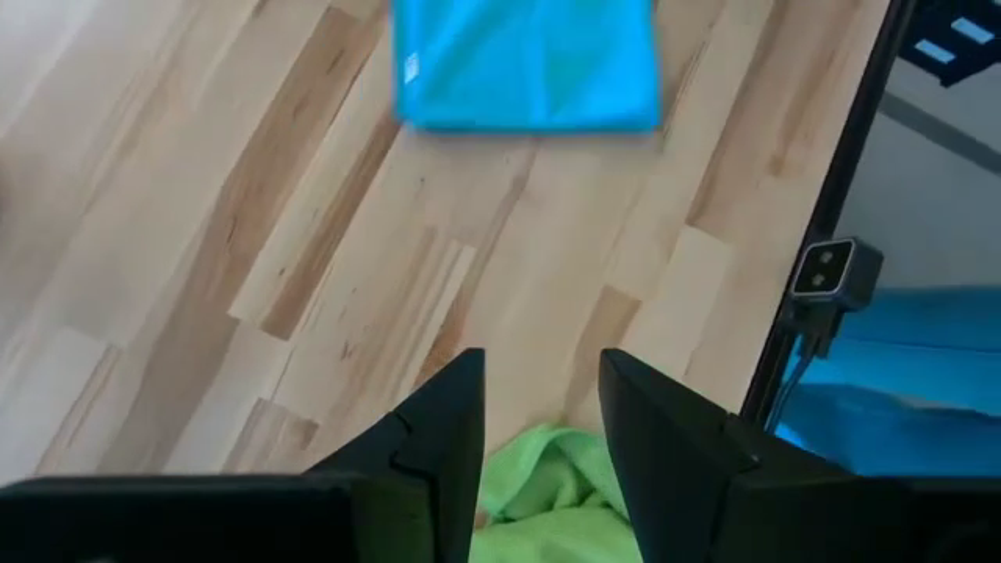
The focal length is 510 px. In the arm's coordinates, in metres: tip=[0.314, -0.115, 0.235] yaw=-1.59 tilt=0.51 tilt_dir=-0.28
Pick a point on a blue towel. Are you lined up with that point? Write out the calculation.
Blue towel: at (512, 64)
Spot straight below the gripper: (469, 363)
Gap right in the picture ≈ 0.029 m
Gap up in the picture ≈ 0.217 m
Picture right, in the arm's axes = (cos(yaw), sin(yaw)) = (cos(-1.59), sin(-1.59)) = (-0.019, -1.000)
Picture up, in the arm's axes = (-sin(yaw), cos(yaw)) = (1.000, -0.019)
Move = gap right × picture right + gap up × picture up = 0.029 × (-0.019, -1.000) + 0.217 × (1.000, -0.019) = (0.216, -0.033) m
Target = tip + move = (0.314, -0.115) + (0.216, -0.033) = (0.530, -0.148) m
Length of the move = √(0.216² + (-0.033)²) = 0.219 m
Lined up (within 0.02 m)? 0.219 ≥ 0.02, so no
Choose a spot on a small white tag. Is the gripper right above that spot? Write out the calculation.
Small white tag: at (412, 68)
Spot straight below the gripper: (469, 363)
Gap right in the picture ≈ -0.043 m
Gap up in the picture ≈ 0.211 m
Picture right, in the arm's axes = (cos(yaw), sin(yaw)) = (cos(-1.59), sin(-1.59)) = (-0.019, -1.000)
Picture up, in the arm's axes = (-sin(yaw), cos(yaw)) = (1.000, -0.019)
Move = gap right × picture right + gap up × picture up = -0.043 × (-0.019, -1.000) + 0.211 × (1.000, -0.019) = (0.212, 0.039) m
Target = tip + move = (0.314, -0.115) + (0.212, 0.039) = (0.526, -0.076) m
Length of the move = √(0.212² + 0.039²) = 0.216 m
Lined up (within 0.02 m)? 0.216 ≥ 0.02, so no
